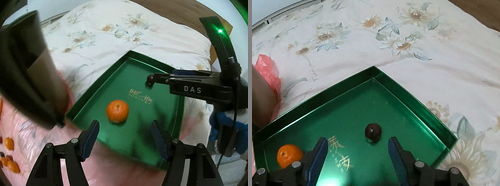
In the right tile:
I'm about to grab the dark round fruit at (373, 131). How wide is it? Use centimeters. 2.6cm.
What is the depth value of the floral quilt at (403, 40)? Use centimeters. 34.6cm.
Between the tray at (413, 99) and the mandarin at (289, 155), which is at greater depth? The tray.
